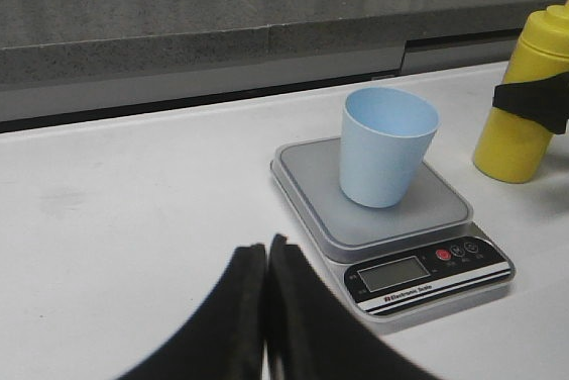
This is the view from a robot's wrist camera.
What is the maximum extent of the cup? 10.1 centimetres end to end.
What does the cup measure across? My estimate is 6.7 centimetres.
